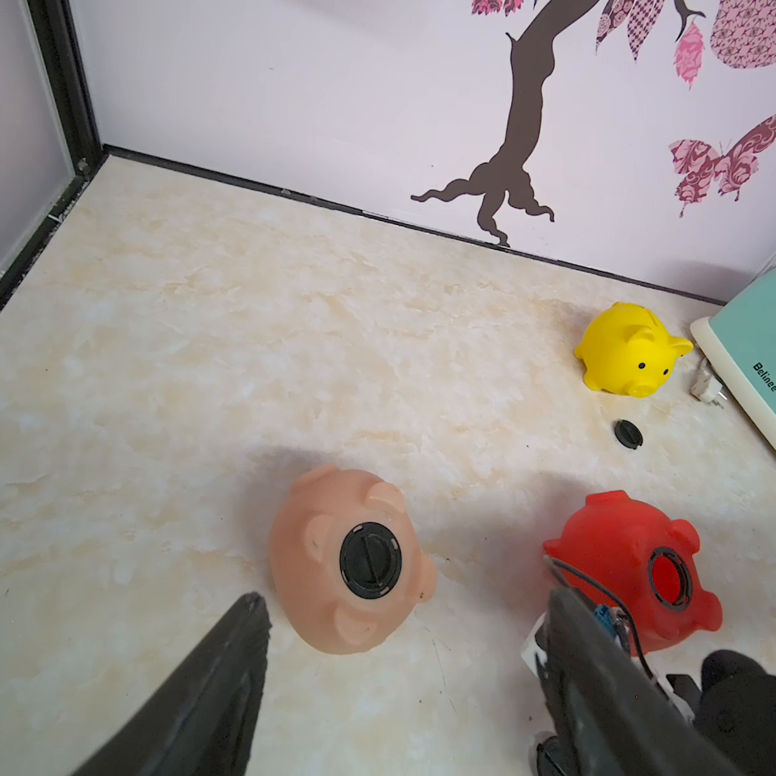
(1) If you cut out the peach piggy bank seen at [351, 567] and the red piggy bank seen at [623, 542] and pasted them in a row reversing their left-to-right order, which would be leftmost, the peach piggy bank seen at [351, 567] or the red piggy bank seen at [623, 542]?
1: the peach piggy bank 2: the red piggy bank
Solution: 2: the red piggy bank
(2) A point further along the ray from the peach piggy bank seen at [351, 567] past the red piggy bank seen at [623, 542] lies on which side of the red piggy bank seen at [623, 542], left or right?
1: left 2: right
Solution: 2: right
